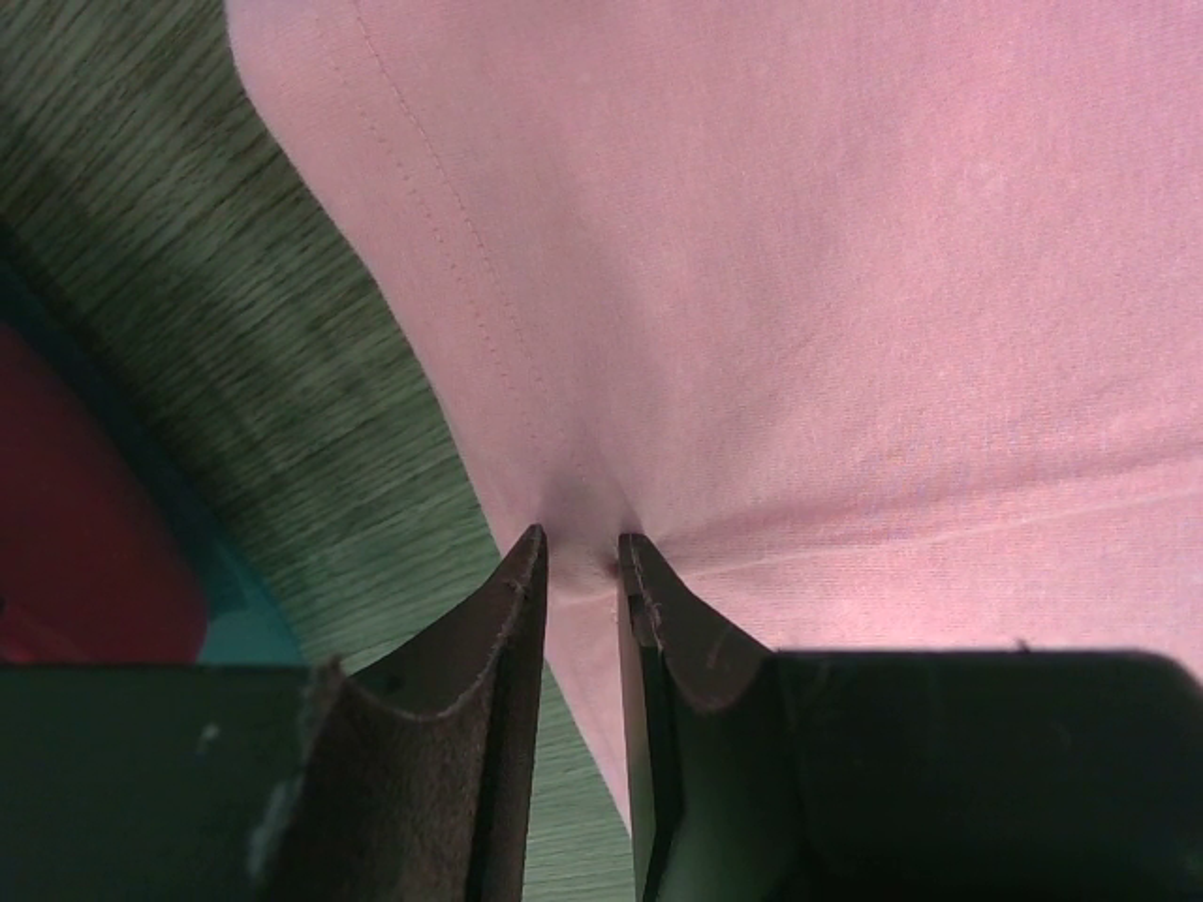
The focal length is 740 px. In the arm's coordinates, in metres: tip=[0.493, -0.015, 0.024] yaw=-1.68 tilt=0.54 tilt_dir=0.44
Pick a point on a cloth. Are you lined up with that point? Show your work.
Cloth: at (812, 292)
Spot straight below the gripper: (598, 526)
Offset right in the picture: about 0.038 m
Offset up in the picture: about 0.052 m
Picture right, in the arm's axes = (cos(yaw), sin(yaw)) = (cos(-1.68), sin(-1.68)) = (-0.109, -0.994)
Picture up, in the arm's axes = (-sin(yaw), cos(yaw)) = (0.994, -0.109)
Move = offset right * picture right + offset up * picture up = 0.038 * (-0.109, -0.994) + 0.052 * (0.994, -0.109) = (0.048, -0.043) m
Goal = tip + move = (0.493, -0.015) + (0.048, -0.043) = (0.541, -0.058) m
Distance to move = sqrt(0.048^2 + (-0.043)^2) = 0.064 m
Lined up (within 0.02 m)? 0.064 >= 0.02, so no
